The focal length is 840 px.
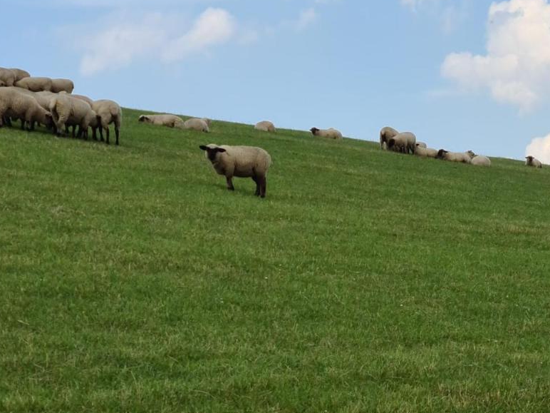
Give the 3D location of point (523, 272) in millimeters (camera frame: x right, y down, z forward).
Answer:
(5253, 1382, 17599)

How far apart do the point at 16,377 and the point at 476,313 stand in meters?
7.71

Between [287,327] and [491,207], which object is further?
[491,207]

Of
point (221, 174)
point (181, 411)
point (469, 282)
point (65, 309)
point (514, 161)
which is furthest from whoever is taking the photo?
point (514, 161)

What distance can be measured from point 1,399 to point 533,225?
2009 cm

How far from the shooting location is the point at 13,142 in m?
25.2

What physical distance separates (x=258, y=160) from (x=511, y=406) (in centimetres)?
1530

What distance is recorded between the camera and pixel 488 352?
1109 centimetres

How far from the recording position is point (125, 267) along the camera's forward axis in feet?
43.7

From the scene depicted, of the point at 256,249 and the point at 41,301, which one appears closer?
the point at 41,301

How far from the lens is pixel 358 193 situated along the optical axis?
27.3 meters

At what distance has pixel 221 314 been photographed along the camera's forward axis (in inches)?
453

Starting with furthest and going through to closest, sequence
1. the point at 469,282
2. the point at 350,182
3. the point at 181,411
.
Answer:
the point at 350,182 > the point at 469,282 > the point at 181,411

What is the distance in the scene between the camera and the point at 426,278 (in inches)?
613

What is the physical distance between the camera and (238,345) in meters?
10.2

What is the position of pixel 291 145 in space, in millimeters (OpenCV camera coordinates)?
(757, -2886, 39277)

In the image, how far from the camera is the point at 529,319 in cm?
1337

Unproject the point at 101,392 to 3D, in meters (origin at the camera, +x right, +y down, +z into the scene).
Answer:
(-1.68, 1.80, 8.16)

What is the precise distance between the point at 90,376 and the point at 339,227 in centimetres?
1193

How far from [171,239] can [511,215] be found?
46.8 ft

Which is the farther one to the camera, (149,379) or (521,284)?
(521,284)

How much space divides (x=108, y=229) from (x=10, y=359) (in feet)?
24.4

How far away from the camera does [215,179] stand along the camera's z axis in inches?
1004
